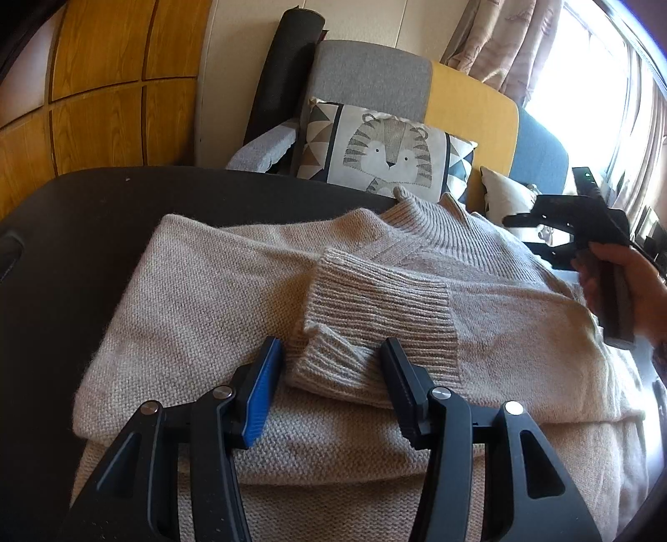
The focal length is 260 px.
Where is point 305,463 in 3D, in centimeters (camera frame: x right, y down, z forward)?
(-0.9, 7.2, 8.1)

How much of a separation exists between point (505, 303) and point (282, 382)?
17.1 cm

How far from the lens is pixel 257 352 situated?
0.366 ft

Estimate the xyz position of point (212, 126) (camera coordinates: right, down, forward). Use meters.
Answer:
(-0.516, -0.676, 0.900)

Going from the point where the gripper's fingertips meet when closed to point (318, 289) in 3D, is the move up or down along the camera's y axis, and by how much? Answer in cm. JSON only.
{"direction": "up", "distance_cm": 3.0}

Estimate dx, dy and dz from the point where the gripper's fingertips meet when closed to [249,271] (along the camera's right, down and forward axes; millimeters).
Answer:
(-46, -39, 12)

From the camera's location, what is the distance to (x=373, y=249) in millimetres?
183

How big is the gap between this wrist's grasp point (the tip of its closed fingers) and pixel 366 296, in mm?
33

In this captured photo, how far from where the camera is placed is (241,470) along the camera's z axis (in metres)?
0.07

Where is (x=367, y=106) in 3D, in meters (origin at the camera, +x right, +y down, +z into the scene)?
(0.114, -0.528, 0.651)

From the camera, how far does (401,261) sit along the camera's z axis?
0.592ft

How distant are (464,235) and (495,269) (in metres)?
0.05

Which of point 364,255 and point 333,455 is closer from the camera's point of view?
point 333,455

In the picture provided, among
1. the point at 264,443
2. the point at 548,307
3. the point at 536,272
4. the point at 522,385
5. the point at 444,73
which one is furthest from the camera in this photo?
the point at 444,73

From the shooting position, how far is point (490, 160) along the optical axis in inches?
27.38

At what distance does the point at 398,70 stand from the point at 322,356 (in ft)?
2.86

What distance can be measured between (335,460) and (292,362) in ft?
0.16

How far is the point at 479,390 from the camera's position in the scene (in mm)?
111

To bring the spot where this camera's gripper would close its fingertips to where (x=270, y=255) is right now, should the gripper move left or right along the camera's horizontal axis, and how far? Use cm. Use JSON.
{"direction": "left", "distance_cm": 3.6}

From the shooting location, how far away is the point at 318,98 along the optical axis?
2.110 ft

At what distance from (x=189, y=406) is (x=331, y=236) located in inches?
5.89

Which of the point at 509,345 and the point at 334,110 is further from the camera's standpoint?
the point at 334,110

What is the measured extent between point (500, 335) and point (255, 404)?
0.15 metres

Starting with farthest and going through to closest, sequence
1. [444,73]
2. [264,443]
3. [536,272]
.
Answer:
[444,73] → [536,272] → [264,443]

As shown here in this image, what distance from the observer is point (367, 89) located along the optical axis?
0.63 metres

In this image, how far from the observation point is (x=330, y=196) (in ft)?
0.92
